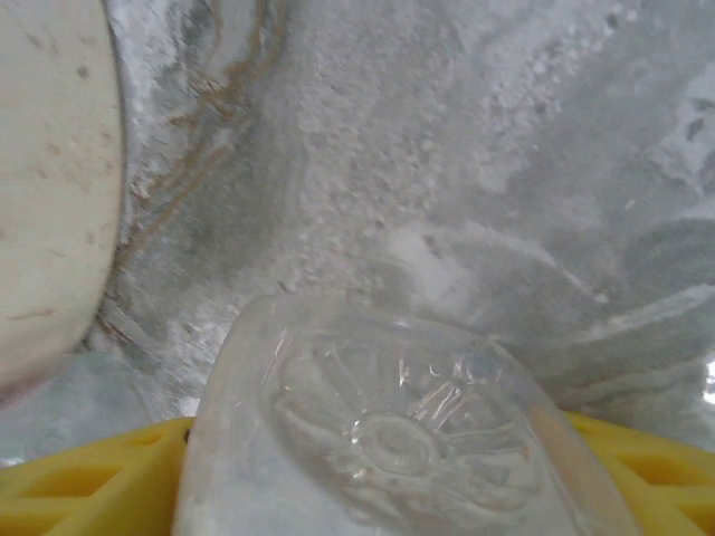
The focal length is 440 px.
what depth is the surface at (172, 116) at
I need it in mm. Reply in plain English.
Measured from the camera, the surface at (172, 116) is 113 millimeters away.

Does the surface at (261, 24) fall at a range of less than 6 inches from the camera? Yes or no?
yes

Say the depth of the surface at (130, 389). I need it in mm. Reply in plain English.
In camera coordinates, the surface at (130, 389) has a depth of 142 millimeters.

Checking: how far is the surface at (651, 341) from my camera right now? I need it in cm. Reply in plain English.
The surface at (651, 341) is at a depth of 8.1 centimeters.

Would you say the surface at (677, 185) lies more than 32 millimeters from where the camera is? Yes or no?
yes

